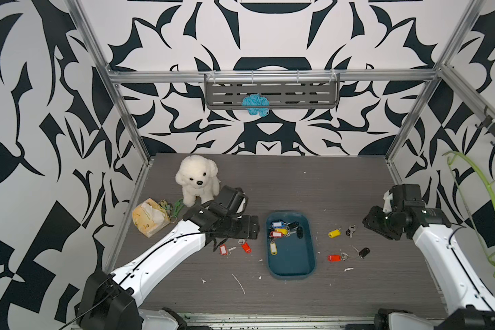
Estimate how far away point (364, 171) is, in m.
1.20
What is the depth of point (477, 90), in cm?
79.0
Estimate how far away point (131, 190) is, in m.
1.16
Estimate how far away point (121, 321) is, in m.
0.39
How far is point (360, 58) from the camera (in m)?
0.92
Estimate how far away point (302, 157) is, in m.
1.26
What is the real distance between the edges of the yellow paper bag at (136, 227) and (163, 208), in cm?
11.5
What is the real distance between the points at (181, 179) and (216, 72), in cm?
41.3
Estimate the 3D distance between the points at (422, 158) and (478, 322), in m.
0.80
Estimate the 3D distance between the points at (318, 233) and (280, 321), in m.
0.33
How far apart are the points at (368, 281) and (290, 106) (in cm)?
67.9
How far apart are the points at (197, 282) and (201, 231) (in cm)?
41.2
